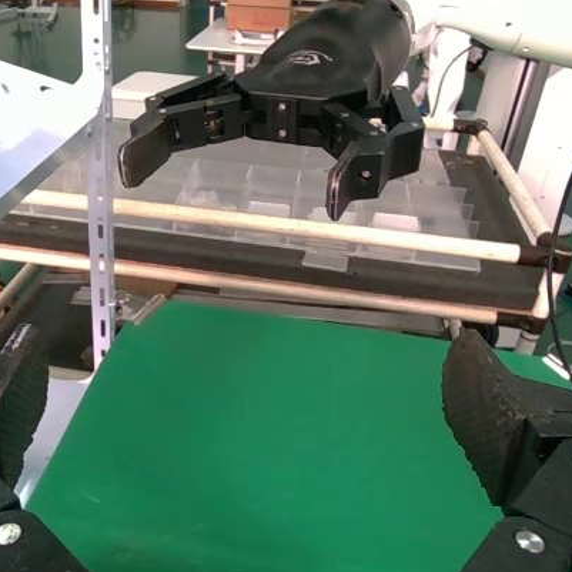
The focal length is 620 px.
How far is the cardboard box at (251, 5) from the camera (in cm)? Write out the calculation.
Physical span ≈ 33.2 cm
Endpoints: (227, 4), (291, 7)
Span in pixels = √((291 - 227)² + (7 - 4)²) = 64 px
Depth = focal length · physical span / span in pixels = 620 · 33.2 / 64 = 321.6 cm
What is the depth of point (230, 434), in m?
0.624
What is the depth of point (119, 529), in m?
0.525
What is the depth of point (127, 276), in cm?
102.7
